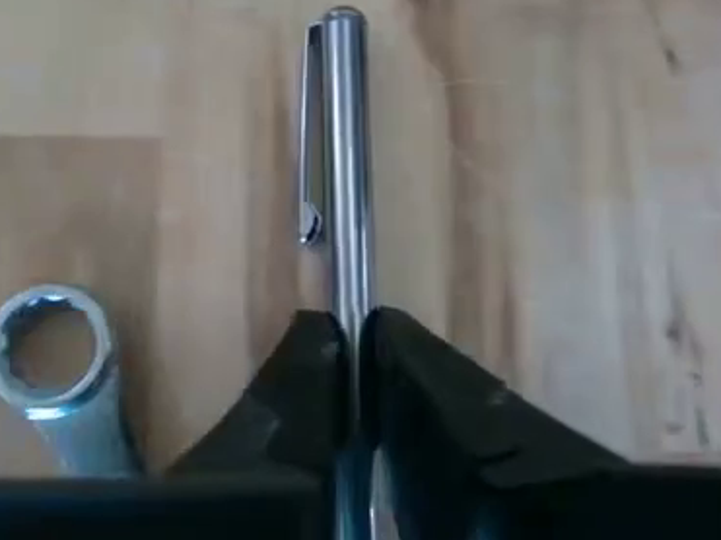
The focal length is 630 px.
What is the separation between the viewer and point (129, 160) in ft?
0.28

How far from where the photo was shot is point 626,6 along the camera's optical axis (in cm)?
10.7

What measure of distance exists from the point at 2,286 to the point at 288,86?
1.97 inches

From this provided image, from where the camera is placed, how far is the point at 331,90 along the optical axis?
91 mm

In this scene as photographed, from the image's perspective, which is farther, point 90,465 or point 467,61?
point 467,61

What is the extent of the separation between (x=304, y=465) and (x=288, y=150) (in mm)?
48

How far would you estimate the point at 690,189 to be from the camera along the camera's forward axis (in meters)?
0.11

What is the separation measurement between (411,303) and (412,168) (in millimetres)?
20

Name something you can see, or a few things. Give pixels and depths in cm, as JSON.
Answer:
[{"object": "wrench", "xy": [59, 366], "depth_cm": 8.1}]

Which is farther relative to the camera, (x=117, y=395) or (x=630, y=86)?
(x=630, y=86)

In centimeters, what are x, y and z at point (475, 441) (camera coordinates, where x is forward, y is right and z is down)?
(6.6, 1.1, 1.7)

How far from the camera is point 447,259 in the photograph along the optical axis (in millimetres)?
92

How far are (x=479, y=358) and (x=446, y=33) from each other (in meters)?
0.05

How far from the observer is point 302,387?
0.07m

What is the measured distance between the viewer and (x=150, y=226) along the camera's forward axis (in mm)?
85

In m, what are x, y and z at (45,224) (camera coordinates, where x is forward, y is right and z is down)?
(0.083, -0.044, -0.006)

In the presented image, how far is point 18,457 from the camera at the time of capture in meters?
0.08
